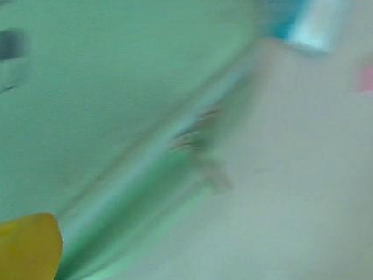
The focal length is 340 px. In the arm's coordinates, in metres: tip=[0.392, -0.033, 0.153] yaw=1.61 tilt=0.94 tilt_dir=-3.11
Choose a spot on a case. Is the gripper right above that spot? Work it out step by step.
Case: at (77, 69)
Where the gripper would land: (230, 263)
Offset right in the image: about -0.080 m
Offset up in the image: about 0.088 m
Image right, in the arm's axes = (cos(yaw), sin(yaw)) = (cos(1.61), sin(1.61)) = (-0.039, 0.999)
Image up, in the arm's axes = (-sin(yaw), cos(yaw)) = (-0.999, -0.039)
Move = offset right * image right + offset up * image up = -0.080 * (-0.039, 0.999) + 0.088 * (-0.999, -0.039) = (-0.085, -0.083) m
New position = tip + move = (0.392, -0.033) + (-0.085, -0.083) = (0.307, -0.116) m
Length of the move = sqrt((-0.085)^2 + (-0.083)^2) = 0.119 m
Lined up (within 0.02 m)? 0.119 >= 0.02, so no
